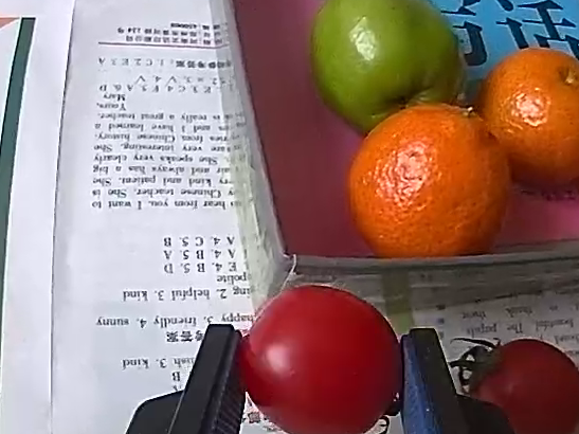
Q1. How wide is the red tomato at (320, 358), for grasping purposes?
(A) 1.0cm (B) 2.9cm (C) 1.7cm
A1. B

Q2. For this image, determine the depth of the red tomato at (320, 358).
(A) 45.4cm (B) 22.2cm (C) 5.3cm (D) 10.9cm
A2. D

